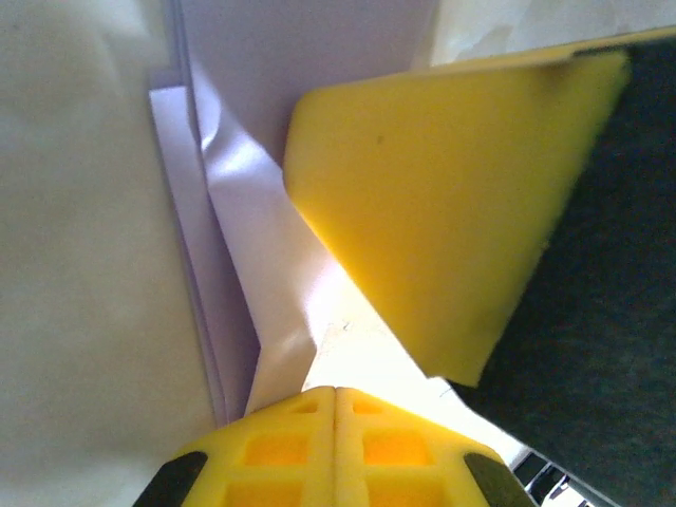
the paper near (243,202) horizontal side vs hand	Left
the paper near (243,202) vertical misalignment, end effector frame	Up by 5.2 cm
